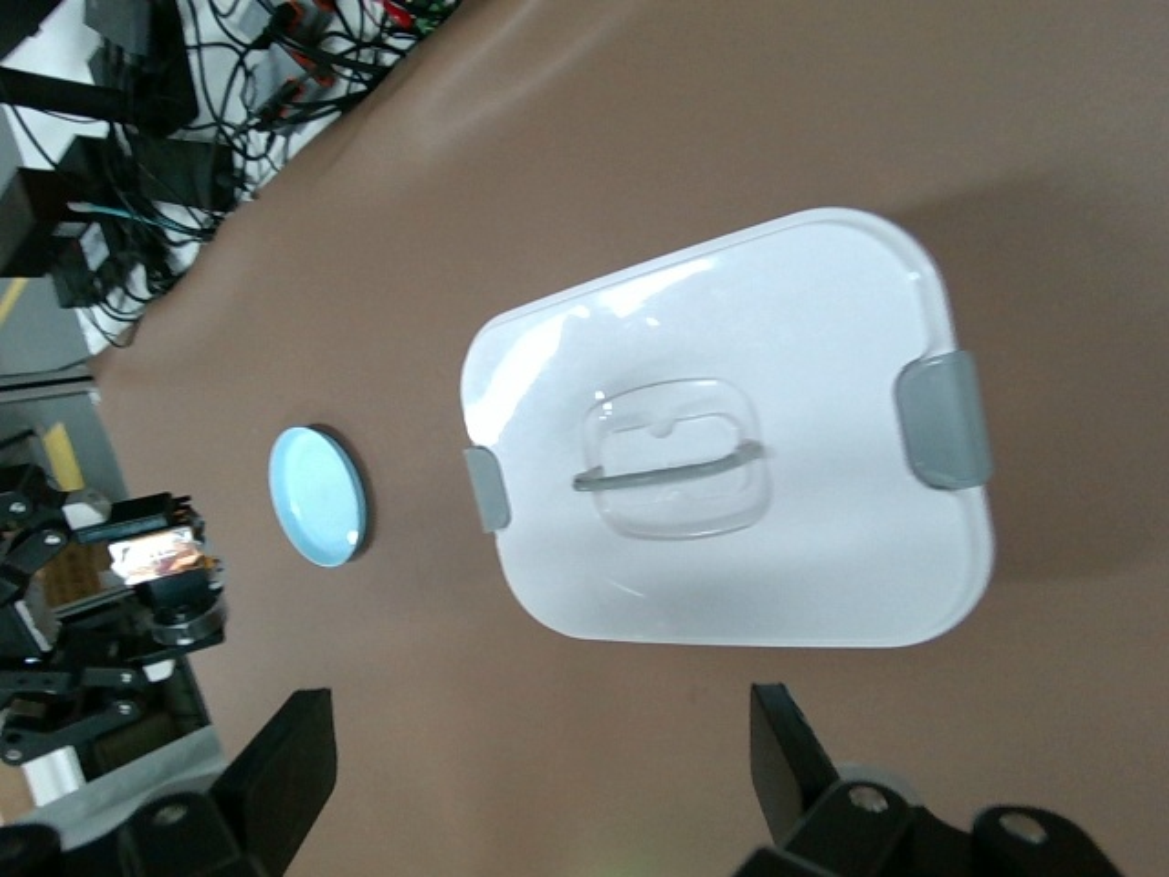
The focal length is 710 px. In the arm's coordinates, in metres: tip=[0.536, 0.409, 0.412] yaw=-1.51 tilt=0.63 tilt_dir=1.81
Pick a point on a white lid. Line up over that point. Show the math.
White lid: pixel (713, 430)
Spot straight below the gripper: (850, 463)
Gap right in the picture ≈ -0.079 m
Gap up in the picture ≈ 0.009 m
Picture right, in the arm's axes = (cos(yaw), sin(yaw)) = (cos(-1.51), sin(-1.51)) = (0.061, -0.998)
Picture up, in the arm's axes = (-sin(yaw), cos(yaw)) = (0.998, 0.061)
Move = gap right * picture right + gap up * picture up = -0.079 * (0.061, -0.998) + 0.009 * (0.998, 0.061) = (0.004, 0.079) m
Target = tip + move = (0.536, 0.409) + (0.004, 0.079) = (0.540, 0.488) m
Length of the move = sqrt(0.004^2 + 0.079^2) = 0.079 m
Lined up already (within 0.02 m)? 0.079 >= 0.02, so no
